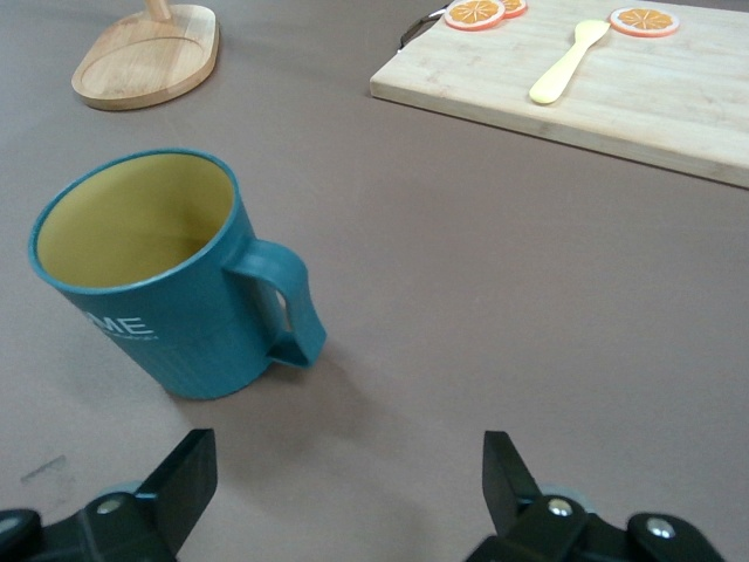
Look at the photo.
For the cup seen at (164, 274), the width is 78 mm.
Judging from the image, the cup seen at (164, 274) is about 128 mm long.
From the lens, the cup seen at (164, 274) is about 158 mm away.
